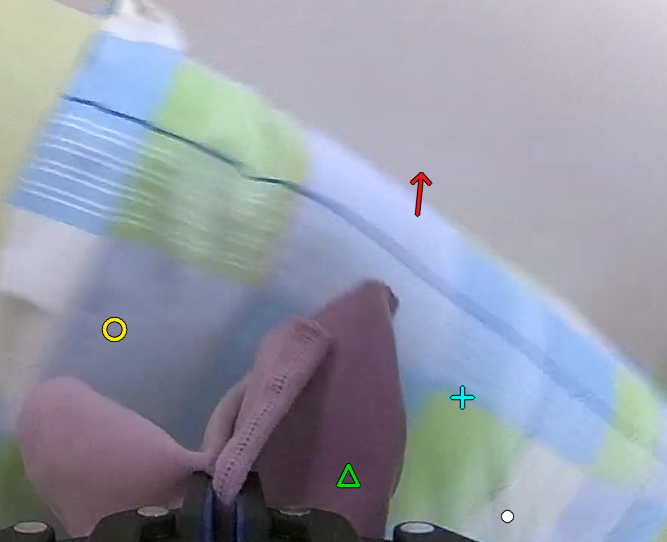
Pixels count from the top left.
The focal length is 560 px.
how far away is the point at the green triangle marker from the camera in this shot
Roughly 0.148m

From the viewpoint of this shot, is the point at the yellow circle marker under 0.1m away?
No

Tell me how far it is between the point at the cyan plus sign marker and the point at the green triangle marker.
Roughly 0.317m

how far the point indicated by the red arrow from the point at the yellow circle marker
Roughly 0.480m

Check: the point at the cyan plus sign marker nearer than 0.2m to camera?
No

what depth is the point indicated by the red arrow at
Roughly 0.704m

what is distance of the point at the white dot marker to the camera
Roughly 0.508m

